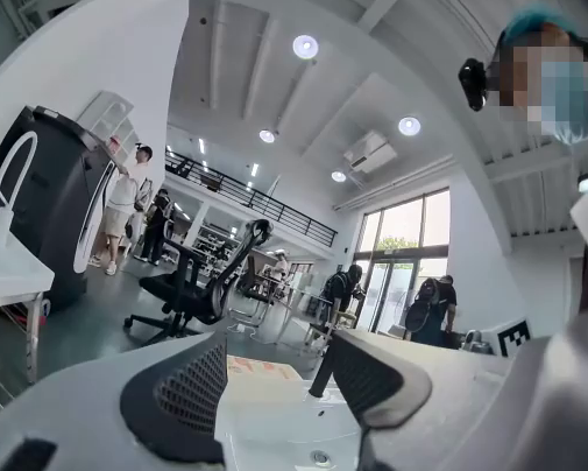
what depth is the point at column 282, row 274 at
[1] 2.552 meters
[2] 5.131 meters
2
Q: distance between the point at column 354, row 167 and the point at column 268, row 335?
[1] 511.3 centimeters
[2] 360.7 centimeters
1
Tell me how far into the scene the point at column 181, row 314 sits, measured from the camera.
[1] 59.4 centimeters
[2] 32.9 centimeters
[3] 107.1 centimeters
3
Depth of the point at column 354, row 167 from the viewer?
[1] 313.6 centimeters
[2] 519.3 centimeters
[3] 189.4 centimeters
2
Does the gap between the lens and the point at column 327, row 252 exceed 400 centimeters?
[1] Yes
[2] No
1
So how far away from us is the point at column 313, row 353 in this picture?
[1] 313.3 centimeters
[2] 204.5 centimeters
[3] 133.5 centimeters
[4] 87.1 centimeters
2
